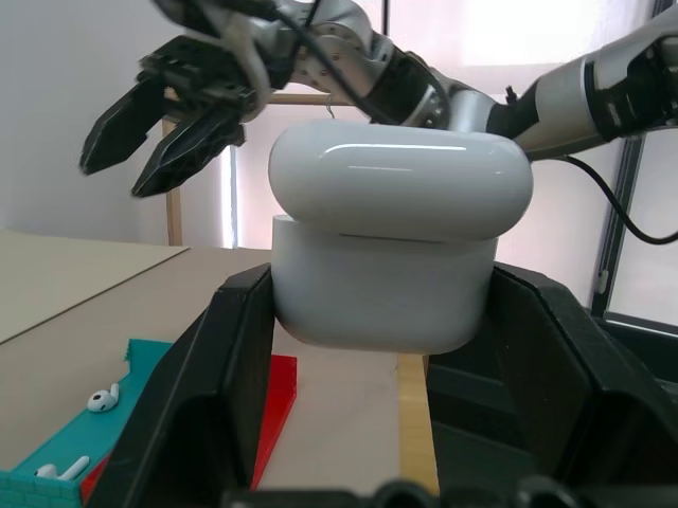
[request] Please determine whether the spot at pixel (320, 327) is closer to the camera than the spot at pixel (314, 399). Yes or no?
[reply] yes
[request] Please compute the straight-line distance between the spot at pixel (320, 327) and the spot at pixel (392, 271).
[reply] 2.0 centimeters
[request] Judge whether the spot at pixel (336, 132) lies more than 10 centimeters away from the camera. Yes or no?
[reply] no
